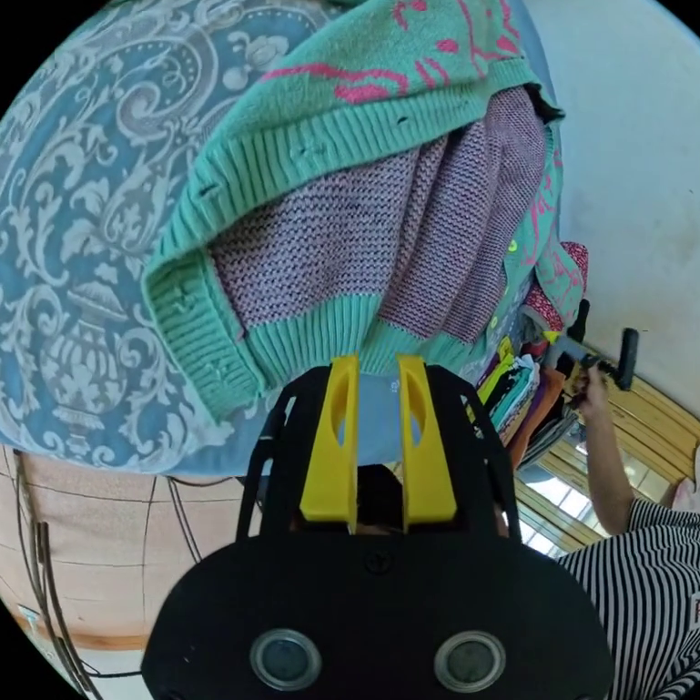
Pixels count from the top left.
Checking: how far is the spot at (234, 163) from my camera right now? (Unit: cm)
About 13.7 cm from the camera.
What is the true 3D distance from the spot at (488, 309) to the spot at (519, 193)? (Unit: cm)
24.6 cm
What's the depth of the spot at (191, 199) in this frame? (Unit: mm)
I'd estimate 133 mm.
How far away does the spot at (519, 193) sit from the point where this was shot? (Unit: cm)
I'd say 37.3 cm.
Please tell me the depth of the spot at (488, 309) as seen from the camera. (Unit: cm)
Maybe 44.7 cm.
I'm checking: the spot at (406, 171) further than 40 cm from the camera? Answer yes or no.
No.
